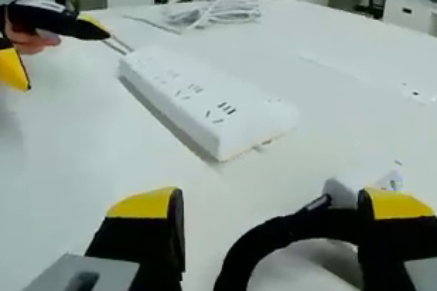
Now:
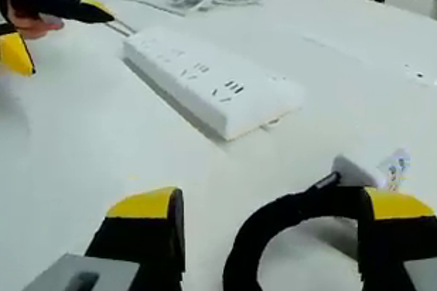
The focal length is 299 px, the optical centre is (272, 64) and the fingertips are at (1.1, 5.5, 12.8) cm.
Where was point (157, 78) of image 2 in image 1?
[152, 98]
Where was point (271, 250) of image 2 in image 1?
[260, 271]
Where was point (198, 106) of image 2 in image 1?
[192, 127]
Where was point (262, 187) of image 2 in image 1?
[254, 208]
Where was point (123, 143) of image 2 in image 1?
[117, 162]
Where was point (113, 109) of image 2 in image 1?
[109, 128]
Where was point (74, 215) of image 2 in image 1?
[67, 233]
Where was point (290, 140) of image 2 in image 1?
[284, 161]
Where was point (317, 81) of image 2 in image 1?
[312, 101]
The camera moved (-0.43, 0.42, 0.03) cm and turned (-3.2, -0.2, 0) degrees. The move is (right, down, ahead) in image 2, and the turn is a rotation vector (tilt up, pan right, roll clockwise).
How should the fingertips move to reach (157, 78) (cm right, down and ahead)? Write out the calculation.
Same point in image 1: (152, 98)
Lens distortion: small
With the camera's turn undone = (152, 98) rotated by (3.2, 0.2, 0) degrees = (154, 81)
Parallax in x = 154 − 157 = -3 px, too small to triangulate
Depth ≈ 27.8 cm
Right of the camera ≈ -11.3 cm
Down from the camera ≈ 1.4 cm
Offset = (right, down, depth) − fingertips = (-11.3, 1.4, 27.8) − (1.1, 5.5, 12.8) = (-12.4, -4.1, 15.0) cm
Between the fingers? no
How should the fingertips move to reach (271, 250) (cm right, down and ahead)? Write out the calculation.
Same point in image 1: (260, 271)
Lens distortion: large, but it mostly cancels out here
With the camera's turn undone = (260, 271) rotated by (3.2, 0.2, 0) degrees = (261, 247)
Parallax in x = 261 − 271 = -10 px
Pixels from centre = 261 − 272 = -11 px
Depth = (focal length × move right − pixels from centre × move ahead) / parallax = (299 × (-0.43) − (-11) × 0.03) / (-10) = (-128.57 − (-0.33)) / (-10) = -128.24 / (-10) = 12.8 cm
Right of the camera ≈ -0.1 cm
Down from the camera ≈ 9.2 cm
Offset = (right, down, depth) − fingertips = (-0.1, 9.2, 12.8) − (1.1, 5.5, 12.8) = (-1.2, 3.7, 0.0) cm
Between the fingers? no
